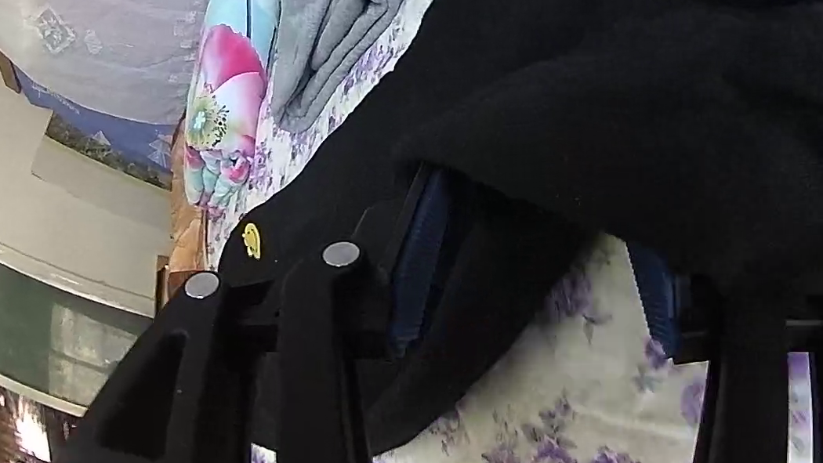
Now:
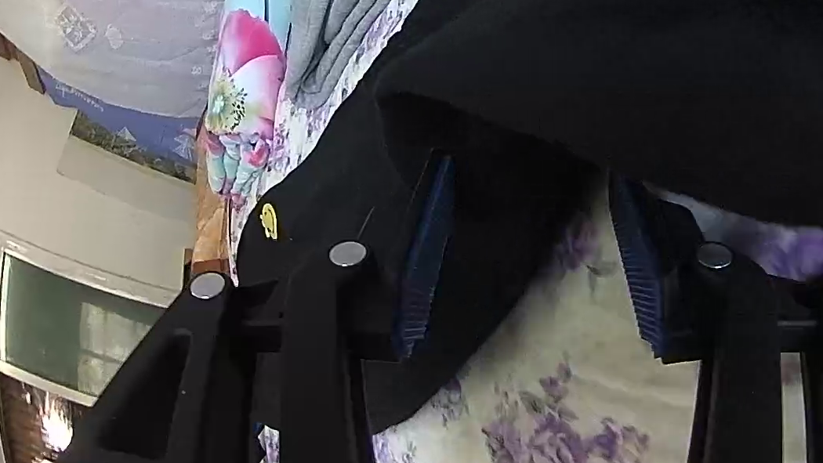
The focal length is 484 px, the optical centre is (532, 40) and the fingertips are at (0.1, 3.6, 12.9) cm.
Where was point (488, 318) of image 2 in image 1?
[486, 356]
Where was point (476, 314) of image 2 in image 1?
[474, 351]
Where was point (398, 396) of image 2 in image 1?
[395, 423]
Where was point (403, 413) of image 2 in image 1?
[400, 438]
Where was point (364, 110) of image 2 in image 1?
[354, 147]
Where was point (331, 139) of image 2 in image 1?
[318, 169]
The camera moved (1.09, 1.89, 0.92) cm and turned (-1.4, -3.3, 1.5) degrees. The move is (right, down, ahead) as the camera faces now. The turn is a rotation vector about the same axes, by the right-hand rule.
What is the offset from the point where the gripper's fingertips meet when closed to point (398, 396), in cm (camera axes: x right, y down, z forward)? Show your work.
Match in image 1: (395, 423)
Lens distortion: too large to triangulate
Depth ≈ 16.3 cm
Right of the camera ≈ -5.8 cm
Down from the camera ≈ 15.6 cm
Offset = (right, down, depth) - fingertips = (-5.8, 15.6, 16.3) - (0.1, 3.6, 12.9) = (-5.9, 12.0, 3.4) cm
Between the fingers? no
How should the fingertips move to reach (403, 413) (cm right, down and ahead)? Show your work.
Match in image 1: (400, 438)
Lens distortion: too large to triangulate
Depth ≈ 16.8 cm
Right of the camera ≈ -6.0 cm
Down from the camera ≈ 17.2 cm
Offset = (right, down, depth) - fingertips = (-6.0, 17.2, 16.8) - (0.1, 3.6, 12.9) = (-6.1, 13.6, 3.9) cm
Between the fingers? no
